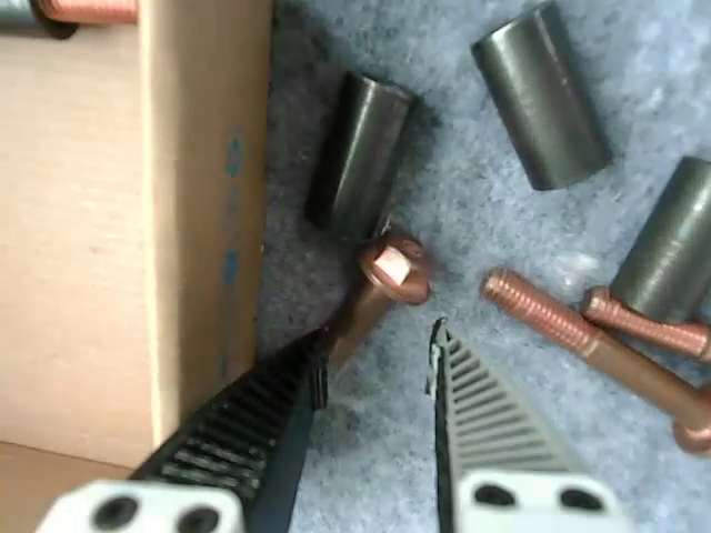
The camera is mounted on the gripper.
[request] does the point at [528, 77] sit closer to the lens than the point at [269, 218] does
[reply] Yep
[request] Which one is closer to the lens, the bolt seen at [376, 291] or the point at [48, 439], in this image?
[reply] The bolt seen at [376, 291]
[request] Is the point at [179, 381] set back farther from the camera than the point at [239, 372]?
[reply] Nope
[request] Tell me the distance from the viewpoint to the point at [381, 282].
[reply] 11.7 centimeters
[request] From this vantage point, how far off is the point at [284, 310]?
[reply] 14.4 centimeters
